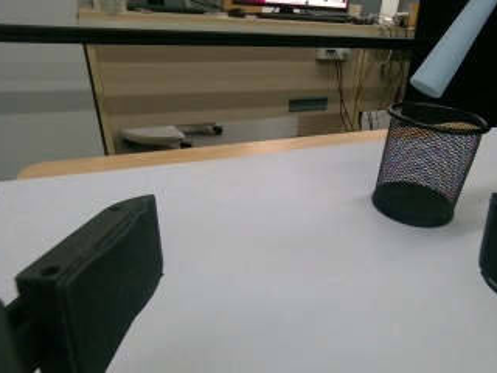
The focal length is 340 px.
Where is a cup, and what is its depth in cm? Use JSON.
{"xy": [434, 132], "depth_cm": 28.0}
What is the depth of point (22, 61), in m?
1.086
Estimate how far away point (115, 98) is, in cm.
128.8
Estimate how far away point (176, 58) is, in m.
1.301
